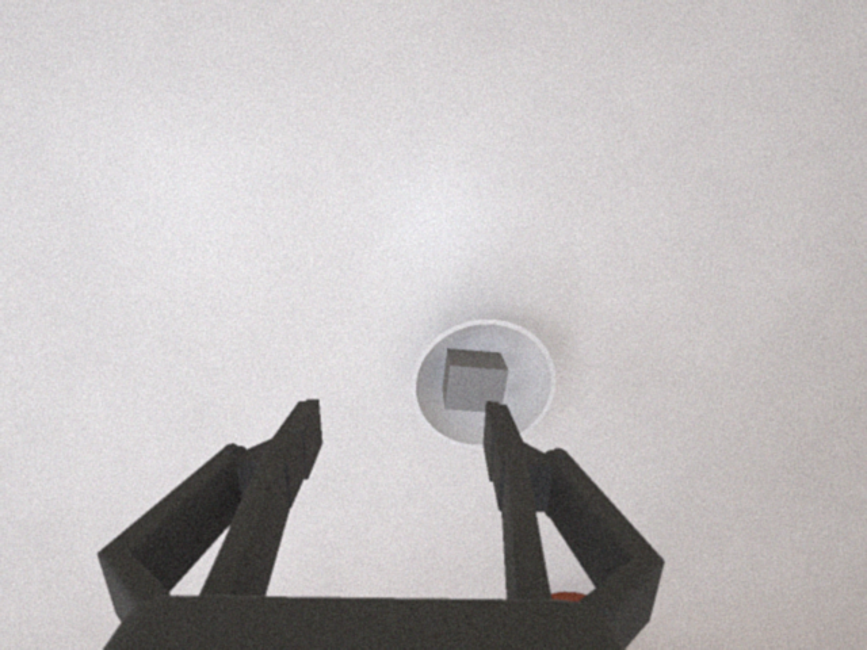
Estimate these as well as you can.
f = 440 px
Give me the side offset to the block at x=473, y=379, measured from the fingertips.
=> That's 3.8 centimetres right.
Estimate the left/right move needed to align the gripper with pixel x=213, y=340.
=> About 13.3 centimetres left, I think.
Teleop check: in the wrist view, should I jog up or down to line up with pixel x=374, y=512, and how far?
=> Around 15.3 centimetres down, I think.
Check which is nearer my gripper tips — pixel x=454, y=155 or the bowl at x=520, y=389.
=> My pick is the bowl at x=520, y=389.
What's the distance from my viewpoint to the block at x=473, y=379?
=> It's about 27.2 centimetres away.
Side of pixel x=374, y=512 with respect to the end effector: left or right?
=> From what I can see, left.
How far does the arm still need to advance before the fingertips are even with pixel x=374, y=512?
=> Pixel x=374, y=512 is 11.3 centimetres ahead.
